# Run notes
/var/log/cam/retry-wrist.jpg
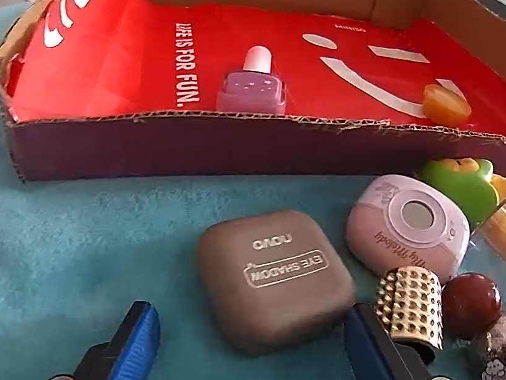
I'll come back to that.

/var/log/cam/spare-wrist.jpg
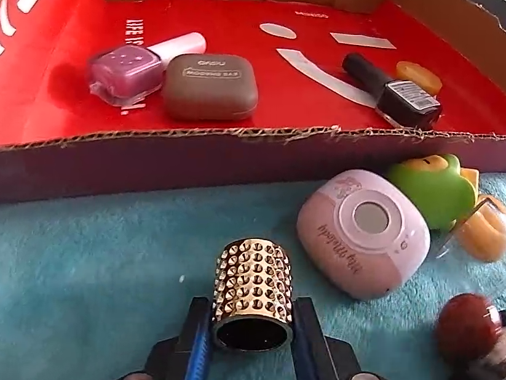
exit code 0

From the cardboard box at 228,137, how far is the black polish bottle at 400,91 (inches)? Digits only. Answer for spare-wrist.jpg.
5.6
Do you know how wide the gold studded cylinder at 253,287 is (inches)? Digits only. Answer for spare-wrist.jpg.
1.0
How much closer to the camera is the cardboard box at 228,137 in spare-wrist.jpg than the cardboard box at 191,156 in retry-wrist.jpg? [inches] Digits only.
1.0
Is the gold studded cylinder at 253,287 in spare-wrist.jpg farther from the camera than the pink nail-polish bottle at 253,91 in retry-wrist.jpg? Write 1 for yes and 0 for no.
0
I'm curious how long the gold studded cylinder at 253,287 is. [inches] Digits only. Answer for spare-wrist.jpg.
1.5
